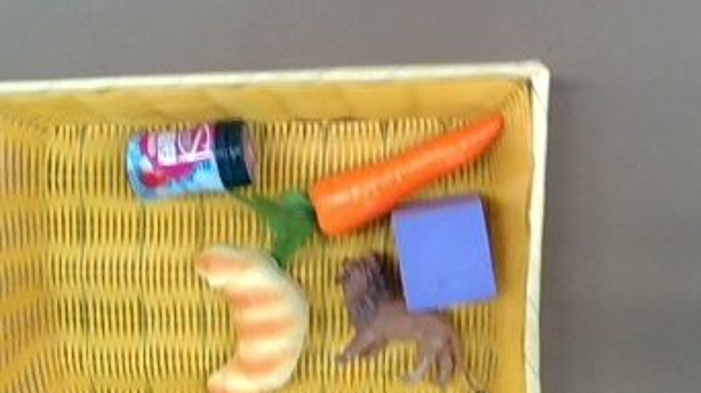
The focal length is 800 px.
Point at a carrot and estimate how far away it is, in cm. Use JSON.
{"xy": [353, 199], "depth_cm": 52.4}
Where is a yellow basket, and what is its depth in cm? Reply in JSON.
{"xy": [89, 301], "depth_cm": 57.9}
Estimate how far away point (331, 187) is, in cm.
52.7
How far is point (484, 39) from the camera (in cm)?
55.3
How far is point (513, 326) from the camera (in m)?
0.51
